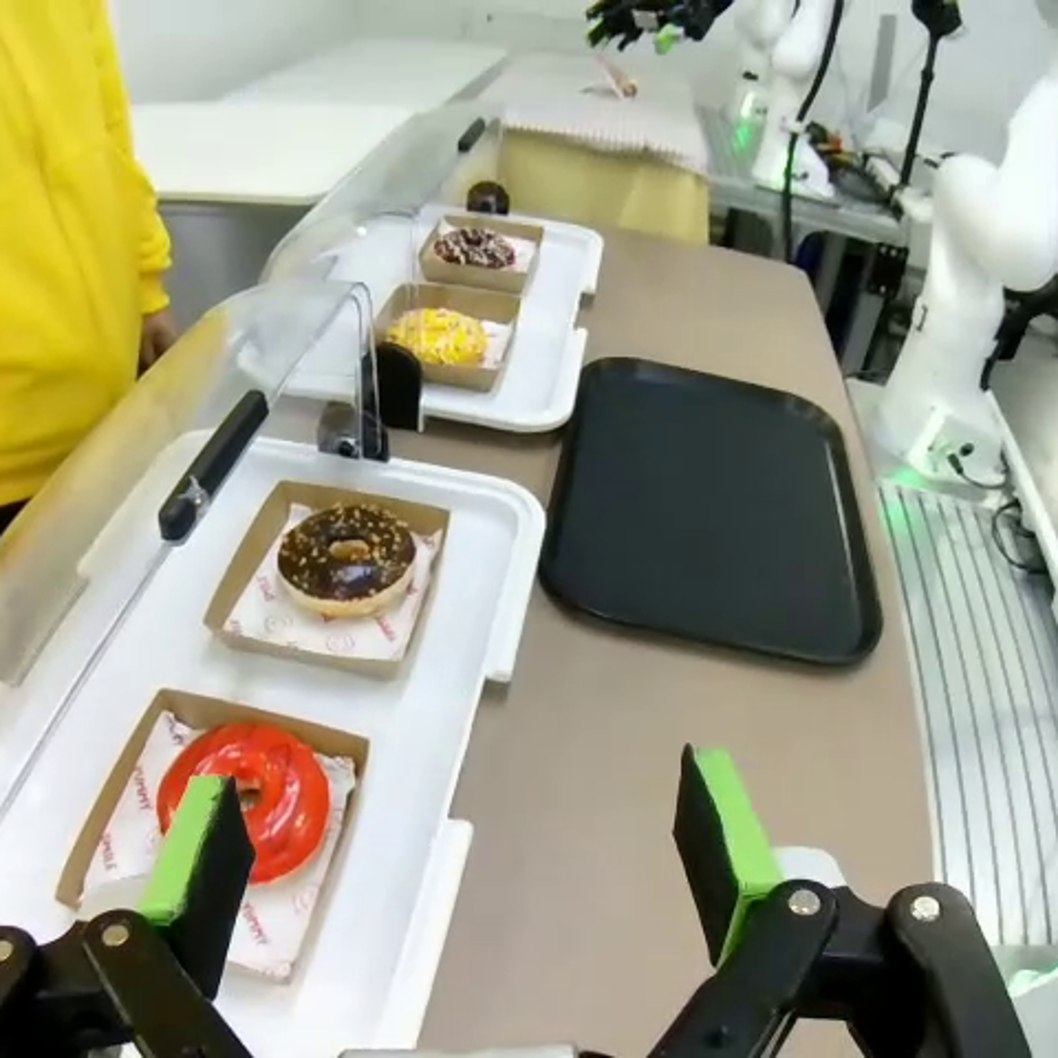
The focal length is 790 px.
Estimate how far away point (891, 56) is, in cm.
200.9
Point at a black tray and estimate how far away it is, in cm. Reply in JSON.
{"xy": [704, 512], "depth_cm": 61.4}
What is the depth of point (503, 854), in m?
0.421
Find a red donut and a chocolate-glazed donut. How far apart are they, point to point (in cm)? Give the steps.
Red donut: pixel (274, 765), depth ≈ 40.4 cm
Chocolate-glazed donut: pixel (342, 560), depth ≈ 51.8 cm
Offset in the image plane ≈ 11.2 cm
Depth offset = 51.8 - 40.4 = 11.4 cm
Total distance = sqrt(offset in the image plane^2 + depth offset^2) = sqrt(11.2^2 + 11.4^2) = 16.0 cm
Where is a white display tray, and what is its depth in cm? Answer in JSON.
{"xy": [534, 395], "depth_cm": 70.8}
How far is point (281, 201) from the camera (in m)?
0.942
